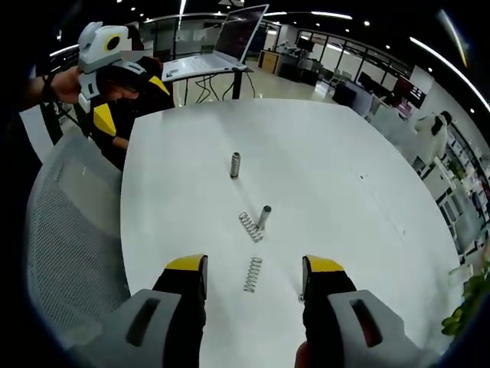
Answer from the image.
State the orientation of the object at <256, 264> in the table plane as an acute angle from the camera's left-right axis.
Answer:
approx. 74 degrees
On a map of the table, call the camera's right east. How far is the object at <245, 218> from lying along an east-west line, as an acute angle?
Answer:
approx. 58 degrees
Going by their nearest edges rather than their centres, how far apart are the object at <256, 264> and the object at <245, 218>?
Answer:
approx. 27mm
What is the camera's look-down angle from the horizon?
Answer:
approx. 50 degrees
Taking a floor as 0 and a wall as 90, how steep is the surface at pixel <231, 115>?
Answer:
approx. 0 degrees
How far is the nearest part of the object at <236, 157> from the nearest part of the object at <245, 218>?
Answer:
approx. 74mm
